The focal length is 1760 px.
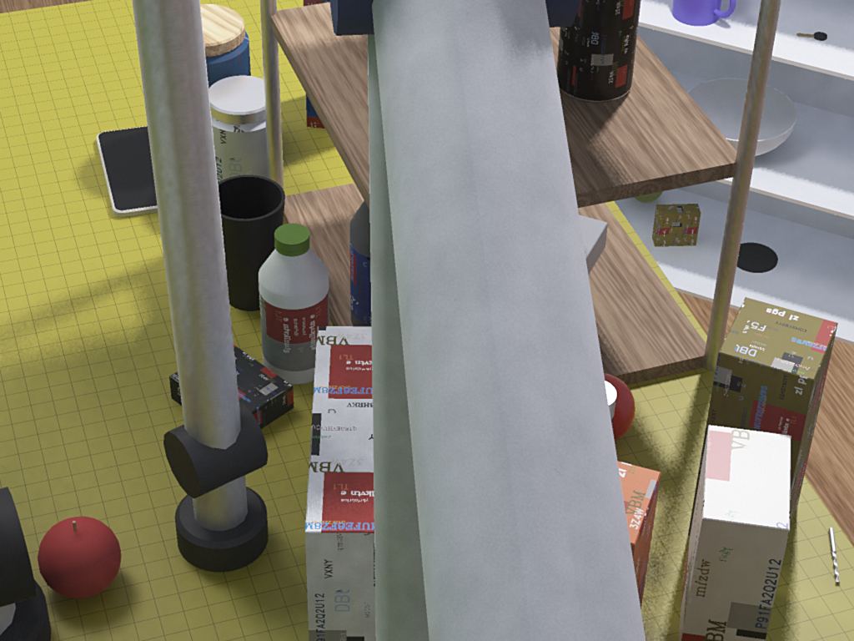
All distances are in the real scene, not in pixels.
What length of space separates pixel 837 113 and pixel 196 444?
207.3 cm

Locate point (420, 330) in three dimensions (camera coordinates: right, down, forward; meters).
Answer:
(-0.002, 0.004, 0.660)

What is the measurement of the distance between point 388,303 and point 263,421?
0.659 meters

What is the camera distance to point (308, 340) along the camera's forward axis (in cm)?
153.7

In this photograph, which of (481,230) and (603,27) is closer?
(481,230)

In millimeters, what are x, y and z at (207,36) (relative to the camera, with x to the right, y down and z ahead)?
(-217, -281, 1737)

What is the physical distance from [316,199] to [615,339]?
0.351 metres

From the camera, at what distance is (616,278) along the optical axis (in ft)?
5.467

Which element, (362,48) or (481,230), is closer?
(481,230)

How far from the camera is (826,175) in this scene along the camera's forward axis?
9.774 feet

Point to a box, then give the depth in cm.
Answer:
(736, 536), 122.8 cm

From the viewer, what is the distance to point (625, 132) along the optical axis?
58.23 inches

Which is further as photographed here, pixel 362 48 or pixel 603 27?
pixel 362 48

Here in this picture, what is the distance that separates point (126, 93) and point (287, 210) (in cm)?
30.1

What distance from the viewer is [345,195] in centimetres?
176.0

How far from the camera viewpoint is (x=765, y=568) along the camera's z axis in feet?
4.079

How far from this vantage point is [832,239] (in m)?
3.264

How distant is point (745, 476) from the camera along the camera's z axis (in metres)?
1.254
